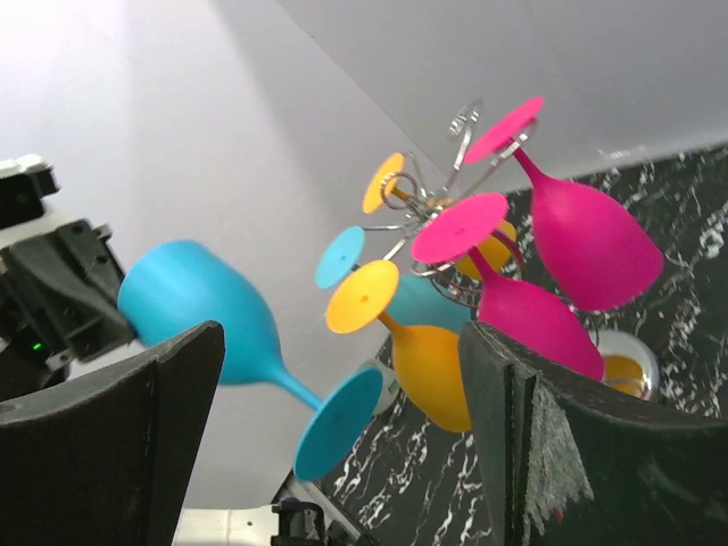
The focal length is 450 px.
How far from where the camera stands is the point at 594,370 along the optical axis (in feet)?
1.118

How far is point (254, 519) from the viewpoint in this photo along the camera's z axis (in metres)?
0.565

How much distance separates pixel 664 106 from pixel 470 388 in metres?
0.721

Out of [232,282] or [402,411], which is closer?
[232,282]

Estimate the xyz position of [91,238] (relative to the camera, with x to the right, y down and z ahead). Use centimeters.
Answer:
(-20.9, -3.0, 34.0)

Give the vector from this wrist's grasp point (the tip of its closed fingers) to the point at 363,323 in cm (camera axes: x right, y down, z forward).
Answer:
(0.7, 1.8, 19.0)

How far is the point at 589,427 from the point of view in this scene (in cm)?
6.6

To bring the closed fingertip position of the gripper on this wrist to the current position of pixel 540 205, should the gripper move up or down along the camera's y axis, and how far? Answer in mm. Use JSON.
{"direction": "up", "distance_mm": 75}

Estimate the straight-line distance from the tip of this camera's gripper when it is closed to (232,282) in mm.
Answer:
160

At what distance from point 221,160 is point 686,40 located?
2.432 ft

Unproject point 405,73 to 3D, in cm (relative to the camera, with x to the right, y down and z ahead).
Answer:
(8.1, -40.5, 88.4)

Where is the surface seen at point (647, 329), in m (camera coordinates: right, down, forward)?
(0.338, 0.062, 0.529)

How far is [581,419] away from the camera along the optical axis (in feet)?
0.225

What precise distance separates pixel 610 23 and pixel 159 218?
0.764 meters

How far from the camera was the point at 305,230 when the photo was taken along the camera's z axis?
0.919 meters

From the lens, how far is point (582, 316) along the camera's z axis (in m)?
0.612

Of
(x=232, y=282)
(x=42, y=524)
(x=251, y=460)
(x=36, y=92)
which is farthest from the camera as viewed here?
(x=251, y=460)

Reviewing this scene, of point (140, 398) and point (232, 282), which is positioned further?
point (232, 282)

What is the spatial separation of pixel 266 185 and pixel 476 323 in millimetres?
806

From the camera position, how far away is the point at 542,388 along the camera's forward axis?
3.38 inches

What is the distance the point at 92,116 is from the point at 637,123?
88.5cm

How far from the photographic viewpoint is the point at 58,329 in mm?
320

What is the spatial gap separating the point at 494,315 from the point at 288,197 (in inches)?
25.37

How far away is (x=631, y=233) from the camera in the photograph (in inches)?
13.42

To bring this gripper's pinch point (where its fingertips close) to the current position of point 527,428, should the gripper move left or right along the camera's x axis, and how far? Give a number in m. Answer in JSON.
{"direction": "right", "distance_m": 0.041}

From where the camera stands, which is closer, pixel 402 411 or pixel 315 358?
pixel 402 411

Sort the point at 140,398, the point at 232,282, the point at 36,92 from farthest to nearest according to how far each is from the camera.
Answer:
the point at 36,92, the point at 232,282, the point at 140,398
